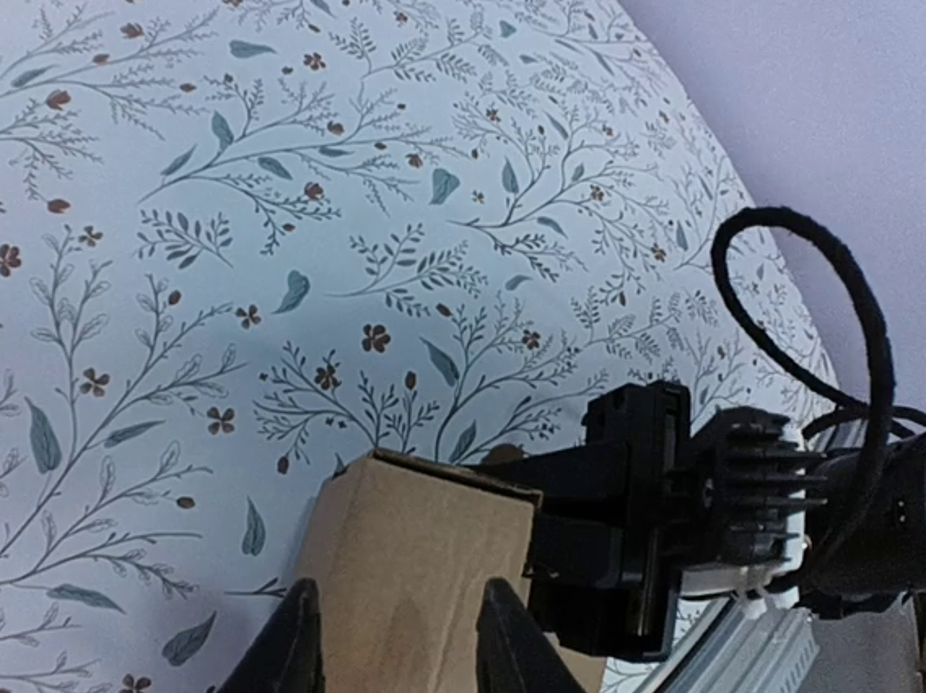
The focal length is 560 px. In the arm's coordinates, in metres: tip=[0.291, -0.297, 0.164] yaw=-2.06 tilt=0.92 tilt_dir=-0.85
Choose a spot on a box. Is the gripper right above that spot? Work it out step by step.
Box: pixel (407, 539)
Spot straight below the gripper: (337, 589)
Gap right in the image ≈ 0.018 m
Gap up in the image ≈ 0.013 m
Image right, in the arm's axes = (cos(yaw), sin(yaw)) = (cos(-2.06), sin(-2.06)) = (-0.470, -0.883)
Image up, in the arm's axes = (-sin(yaw), cos(yaw)) = (0.883, -0.470)
Move = gap right · image right + gap up · image up = 0.018 · (-0.470, -0.883) + 0.013 · (0.883, -0.470) = (0.003, -0.022) m
New position = tip + move = (0.291, -0.297) + (0.003, -0.022) = (0.294, -0.319) m
Distance to move = √(0.003² + (-0.022)²) = 0.022 m
Lined up (within 0.02 m)? 0.022 ≥ 0.02, so no
